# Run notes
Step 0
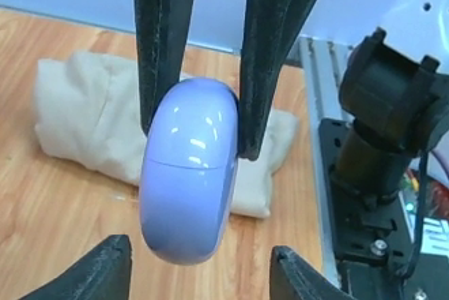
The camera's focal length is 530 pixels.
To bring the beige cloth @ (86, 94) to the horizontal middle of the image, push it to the right.
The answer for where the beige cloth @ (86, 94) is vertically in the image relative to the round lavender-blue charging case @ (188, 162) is up.
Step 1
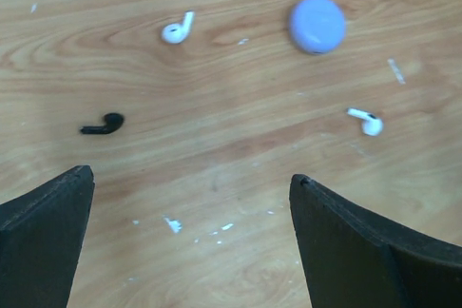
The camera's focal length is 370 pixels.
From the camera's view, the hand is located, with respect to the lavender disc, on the left.
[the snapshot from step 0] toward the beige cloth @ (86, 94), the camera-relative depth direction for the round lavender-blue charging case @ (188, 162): farther
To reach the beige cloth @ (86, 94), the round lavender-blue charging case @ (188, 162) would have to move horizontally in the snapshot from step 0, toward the left.
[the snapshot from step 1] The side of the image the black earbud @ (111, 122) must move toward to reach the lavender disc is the right.
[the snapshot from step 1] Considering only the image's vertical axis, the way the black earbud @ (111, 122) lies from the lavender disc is down.
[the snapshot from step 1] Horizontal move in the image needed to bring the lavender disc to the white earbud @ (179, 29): left.
